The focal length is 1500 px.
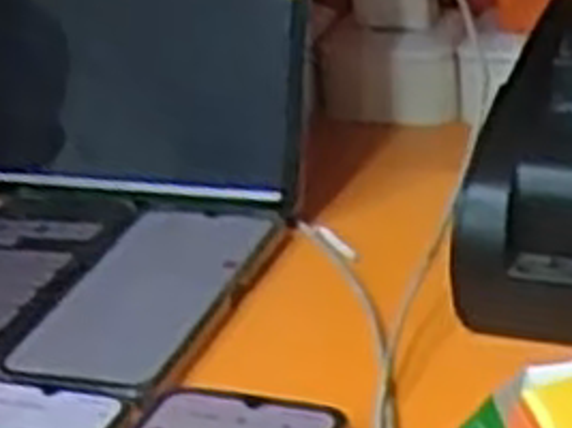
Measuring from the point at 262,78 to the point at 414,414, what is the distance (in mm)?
246

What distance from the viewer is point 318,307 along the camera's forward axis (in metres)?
0.68

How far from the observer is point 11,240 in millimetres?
765

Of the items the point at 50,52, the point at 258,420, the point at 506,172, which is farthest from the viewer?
the point at 50,52

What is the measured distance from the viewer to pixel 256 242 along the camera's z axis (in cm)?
73.3

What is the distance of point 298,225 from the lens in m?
0.75

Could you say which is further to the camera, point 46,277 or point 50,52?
point 50,52

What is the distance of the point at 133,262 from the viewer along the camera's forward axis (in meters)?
0.72

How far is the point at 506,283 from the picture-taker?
639 mm

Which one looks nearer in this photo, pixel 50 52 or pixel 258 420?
pixel 258 420

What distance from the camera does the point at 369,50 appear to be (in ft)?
2.95

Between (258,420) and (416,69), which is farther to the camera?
(416,69)

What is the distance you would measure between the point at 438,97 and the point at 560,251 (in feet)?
0.86

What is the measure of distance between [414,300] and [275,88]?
0.17 m

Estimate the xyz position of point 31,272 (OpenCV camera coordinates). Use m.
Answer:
(-0.124, 0.029, 0.726)

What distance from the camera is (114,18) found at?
32.14 inches

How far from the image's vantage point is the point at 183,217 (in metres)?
0.76

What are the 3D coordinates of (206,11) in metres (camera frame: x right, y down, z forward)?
(-0.042, -0.107, 0.792)

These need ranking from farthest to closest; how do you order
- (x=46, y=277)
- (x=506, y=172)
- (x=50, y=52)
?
(x=50, y=52) > (x=46, y=277) > (x=506, y=172)

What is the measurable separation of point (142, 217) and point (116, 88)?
0.10 meters

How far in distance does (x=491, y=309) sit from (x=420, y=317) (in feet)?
0.10

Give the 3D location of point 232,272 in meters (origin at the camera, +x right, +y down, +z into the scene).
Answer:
(-0.025, 0.028, 0.709)

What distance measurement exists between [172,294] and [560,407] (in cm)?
34.1
